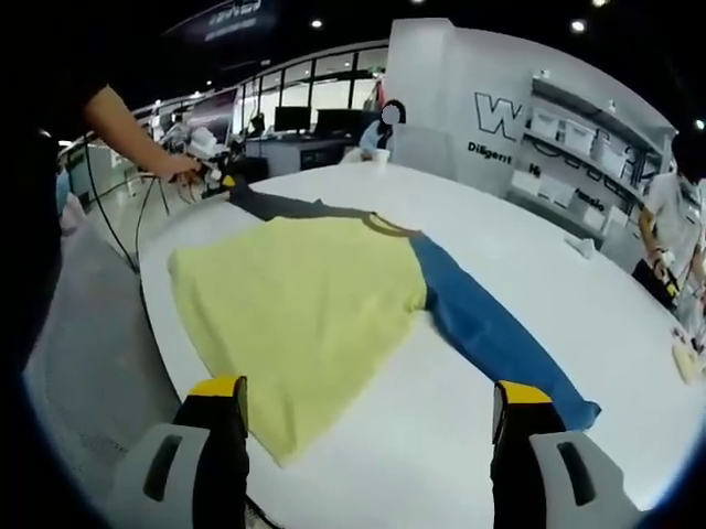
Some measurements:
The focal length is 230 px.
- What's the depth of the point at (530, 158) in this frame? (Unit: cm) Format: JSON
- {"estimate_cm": 180.0}
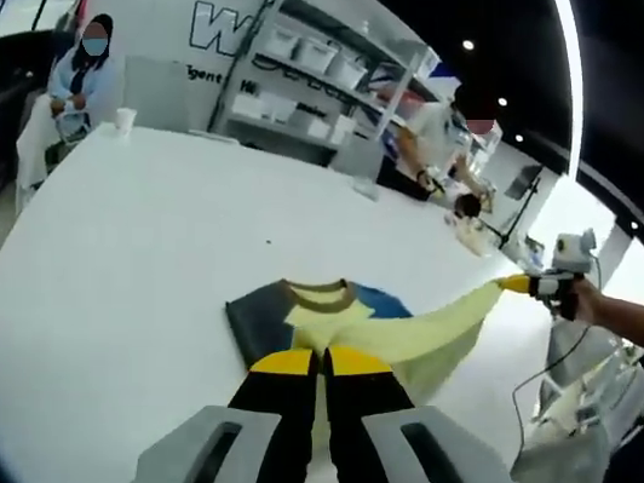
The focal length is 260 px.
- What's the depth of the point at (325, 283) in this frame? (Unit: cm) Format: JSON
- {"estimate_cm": 44.2}
